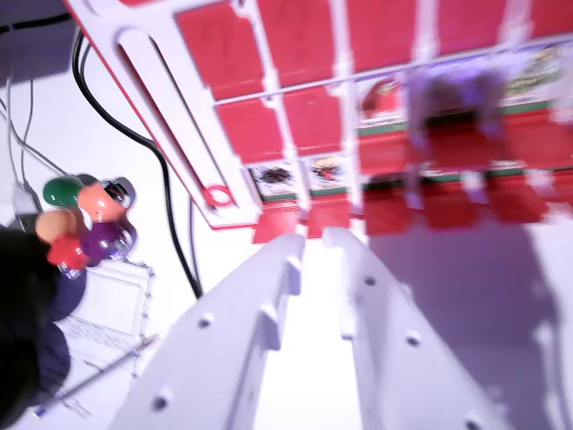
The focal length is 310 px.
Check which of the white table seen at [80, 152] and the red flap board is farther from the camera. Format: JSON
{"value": "white table"}
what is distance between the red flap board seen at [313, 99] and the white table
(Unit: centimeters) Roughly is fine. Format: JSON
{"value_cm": 21}
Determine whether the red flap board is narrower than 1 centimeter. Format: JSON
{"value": false}
